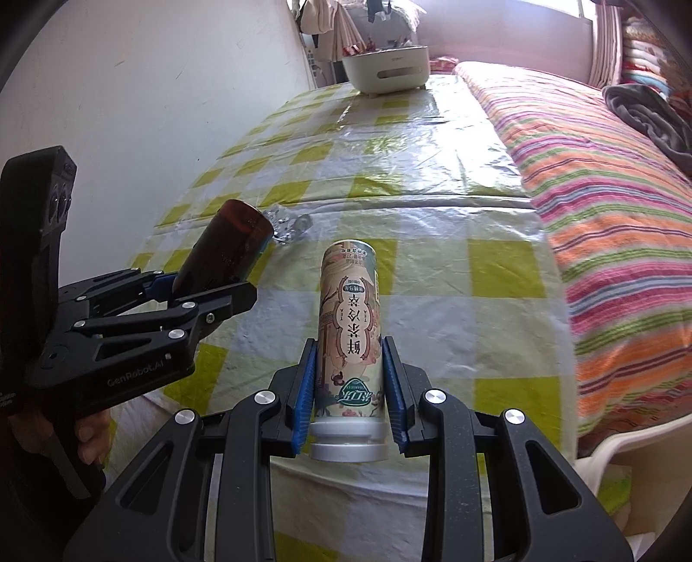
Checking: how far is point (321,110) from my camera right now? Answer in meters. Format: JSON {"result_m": 0.536}
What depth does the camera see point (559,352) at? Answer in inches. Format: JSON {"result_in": 4.8}
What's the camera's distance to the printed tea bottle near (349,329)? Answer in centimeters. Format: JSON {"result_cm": 10.9}
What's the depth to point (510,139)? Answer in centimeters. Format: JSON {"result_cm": 33.8}
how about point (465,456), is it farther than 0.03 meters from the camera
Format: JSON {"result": true}
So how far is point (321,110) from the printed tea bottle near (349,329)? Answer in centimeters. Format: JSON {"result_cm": 61.0}
